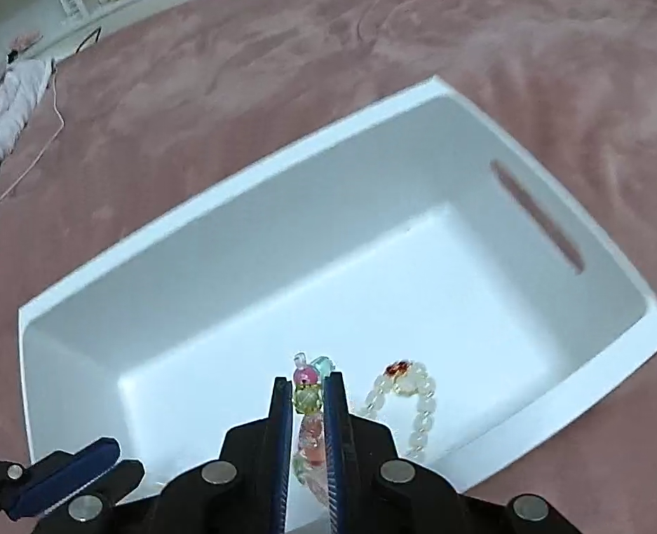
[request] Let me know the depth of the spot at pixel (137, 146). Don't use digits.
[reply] forty-two centimetres
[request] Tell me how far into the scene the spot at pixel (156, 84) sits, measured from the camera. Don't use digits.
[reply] sixty-one centimetres
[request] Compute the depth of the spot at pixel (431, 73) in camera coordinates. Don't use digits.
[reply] thirty-nine centimetres
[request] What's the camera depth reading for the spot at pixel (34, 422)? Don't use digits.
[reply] eighteen centimetres
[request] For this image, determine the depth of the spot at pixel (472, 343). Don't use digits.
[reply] twenty-five centimetres
